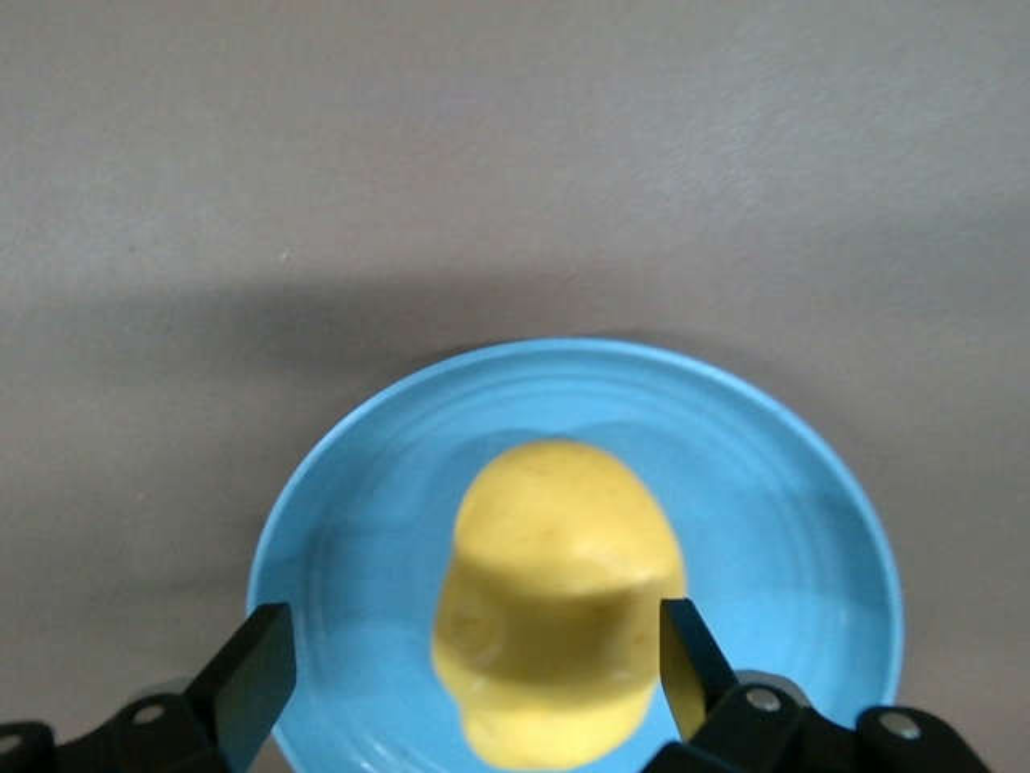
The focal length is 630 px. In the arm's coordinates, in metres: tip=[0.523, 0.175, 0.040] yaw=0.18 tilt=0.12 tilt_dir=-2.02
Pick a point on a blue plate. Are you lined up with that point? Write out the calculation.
Blue plate: pixel (792, 572)
Going straight down, the gripper lands at: (479, 607)
Error right in the picture ≈ 0.095 m
Error up in the picture ≈ -0.005 m (as if seen from straight overhead; perspective puts the point's pixel above the landing spot)
Picture right, in the arm's axes = (cos(yaw), sin(yaw)) = (cos(0.18), sin(0.18)) = (0.984, 0.179)
Picture up, in the arm's axes = (-sin(yaw), cos(yaw)) = (-0.179, 0.984)
Move = error right * picture right + error up * picture up = 0.095 * (0.984, 0.179) + (-0.005) * (-0.179, 0.984) = (0.094, 0.012) m
Goal = tip + move = (0.523, 0.175) + (0.094, 0.012) = (0.617, 0.187) m
Length of the move = sqrt(0.094^2 + 0.012^2) = 0.095 m
Lined up (within 0.02 m)? 0.095 >= 0.02, so no
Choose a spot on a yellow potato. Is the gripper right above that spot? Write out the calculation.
Yellow potato: pixel (567, 559)
Going straight down, the gripper lands at: (479, 607)
Error right in the picture ≈ 0.024 m
Error up in the picture ≈ 0.013 m
Picture right, in the arm's axes = (cos(yaw), sin(yaw)) = (cos(0.18), sin(0.18)) = (0.984, 0.179)
Picture up, in the arm's axes = (-sin(yaw), cos(yaw)) = (-0.179, 0.984)
Move = error right * picture right + error up * picture up = 0.024 * (0.984, 0.179) + 0.013 * (-0.179, 0.984) = (0.021, 0.017) m
Goal = tip + move = (0.523, 0.175) + (0.021, 0.017) = (0.544, 0.192) m
Length of the move = sqrt(0.021^2 + 0.017^2) = 0.027 m
Lined up (within 0.02 m)? 0.027 >= 0.02, so no
